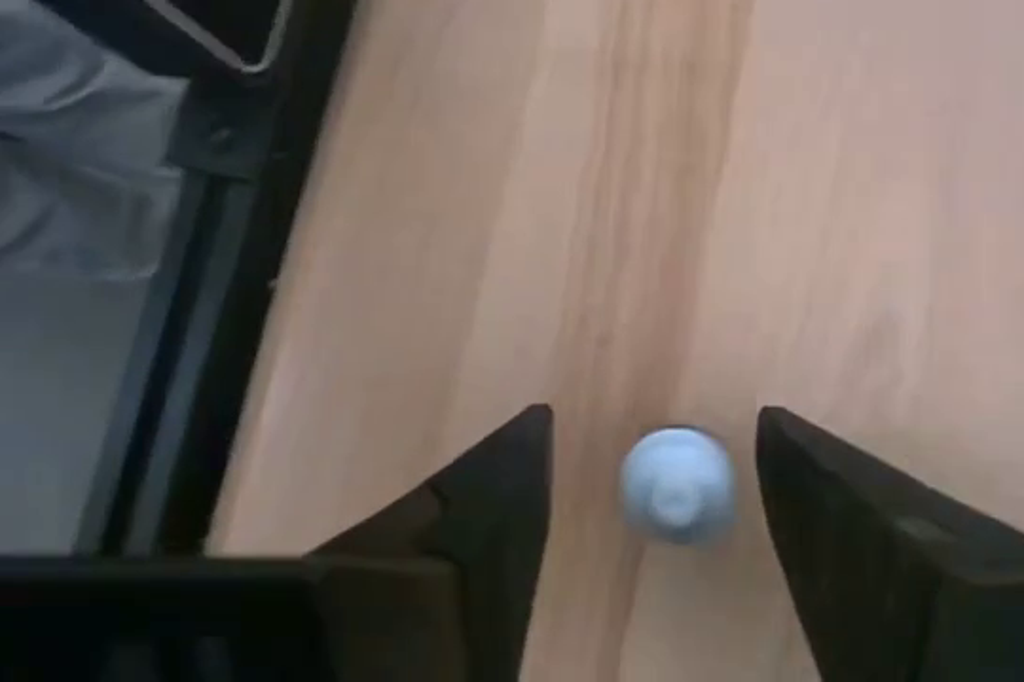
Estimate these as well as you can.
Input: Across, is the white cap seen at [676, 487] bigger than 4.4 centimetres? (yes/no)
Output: no
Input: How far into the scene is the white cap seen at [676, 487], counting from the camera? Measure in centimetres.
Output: About 9.1 centimetres from the camera.
